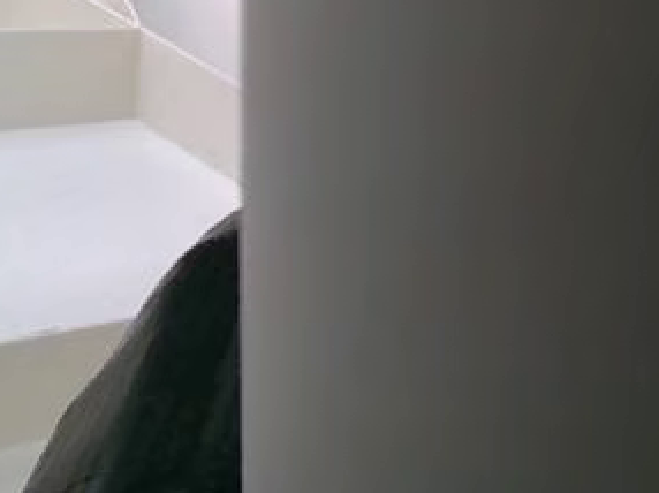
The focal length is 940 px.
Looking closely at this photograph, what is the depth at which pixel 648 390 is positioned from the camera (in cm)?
5.8

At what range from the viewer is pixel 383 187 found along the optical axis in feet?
0.200

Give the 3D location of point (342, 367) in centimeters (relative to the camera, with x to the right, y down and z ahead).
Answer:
(0.1, 0.8, 6.6)

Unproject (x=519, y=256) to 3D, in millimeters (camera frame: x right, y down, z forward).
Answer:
(12, 1, 58)

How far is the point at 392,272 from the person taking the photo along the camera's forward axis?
62 mm

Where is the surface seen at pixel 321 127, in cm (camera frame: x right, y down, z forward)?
(0.0, -0.8, 6.4)

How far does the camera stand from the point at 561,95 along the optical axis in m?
0.053

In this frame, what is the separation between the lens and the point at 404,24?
0.056m

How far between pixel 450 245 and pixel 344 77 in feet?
0.043

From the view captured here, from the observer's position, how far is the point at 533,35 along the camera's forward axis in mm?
52

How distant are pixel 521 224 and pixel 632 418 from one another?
0.047ft

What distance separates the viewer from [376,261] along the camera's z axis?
63mm

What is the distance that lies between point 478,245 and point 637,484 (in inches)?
0.74

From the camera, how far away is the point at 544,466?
62 millimetres

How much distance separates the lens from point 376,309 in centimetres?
6.4
